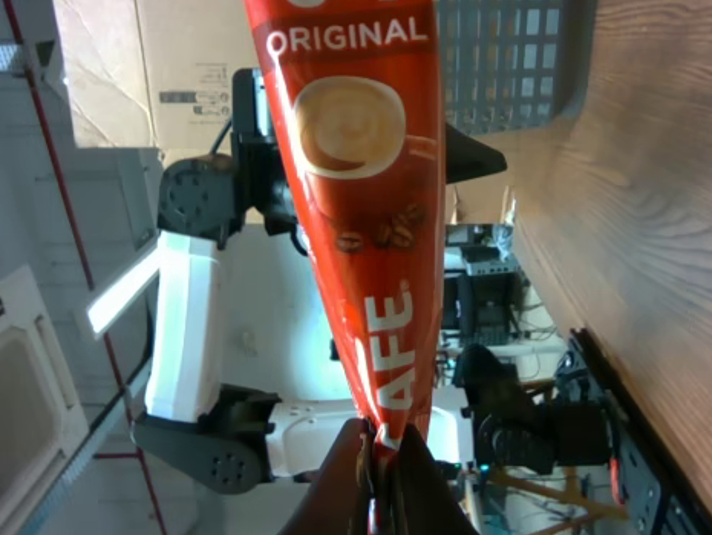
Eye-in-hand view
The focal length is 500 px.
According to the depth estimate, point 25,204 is 3481 mm from the camera.
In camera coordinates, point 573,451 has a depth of 462 mm.
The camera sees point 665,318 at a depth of 404 mm.
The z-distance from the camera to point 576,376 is 546 mm.
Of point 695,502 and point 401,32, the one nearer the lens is point 401,32.
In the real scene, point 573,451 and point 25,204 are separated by 3928 mm, point to point.
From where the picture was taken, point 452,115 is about 592 mm away.
